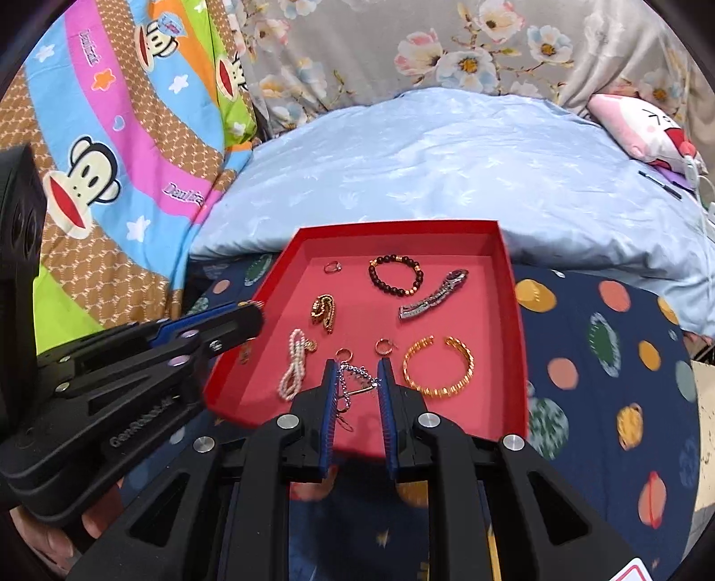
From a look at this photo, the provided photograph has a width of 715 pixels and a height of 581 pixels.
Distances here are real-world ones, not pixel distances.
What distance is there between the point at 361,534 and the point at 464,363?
0.161m

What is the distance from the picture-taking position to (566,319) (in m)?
0.217

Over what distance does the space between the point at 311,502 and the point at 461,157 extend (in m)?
0.536

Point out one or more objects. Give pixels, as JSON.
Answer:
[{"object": "white pearl bracelet", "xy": [295, 369]}, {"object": "silver chain", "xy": [355, 380]}]

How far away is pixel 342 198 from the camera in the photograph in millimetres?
397

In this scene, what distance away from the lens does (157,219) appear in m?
0.439

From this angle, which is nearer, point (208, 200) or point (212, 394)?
point (212, 394)

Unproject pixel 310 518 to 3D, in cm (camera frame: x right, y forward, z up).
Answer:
(-3.6, 15.6, -16.1)

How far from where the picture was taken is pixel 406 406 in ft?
0.284

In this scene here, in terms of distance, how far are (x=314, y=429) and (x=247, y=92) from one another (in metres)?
1.077

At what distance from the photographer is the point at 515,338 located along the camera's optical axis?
7.19 inches

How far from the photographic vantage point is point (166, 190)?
1.557 feet

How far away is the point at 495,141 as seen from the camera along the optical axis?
482 millimetres

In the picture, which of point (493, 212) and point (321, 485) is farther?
point (493, 212)

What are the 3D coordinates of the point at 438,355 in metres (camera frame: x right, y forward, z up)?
(0.069, 0.231, -0.047)

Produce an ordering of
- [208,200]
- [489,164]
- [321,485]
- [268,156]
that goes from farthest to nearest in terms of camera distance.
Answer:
[268,156]
[208,200]
[489,164]
[321,485]

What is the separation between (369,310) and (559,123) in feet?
2.871

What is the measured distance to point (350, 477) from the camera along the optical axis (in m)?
0.174
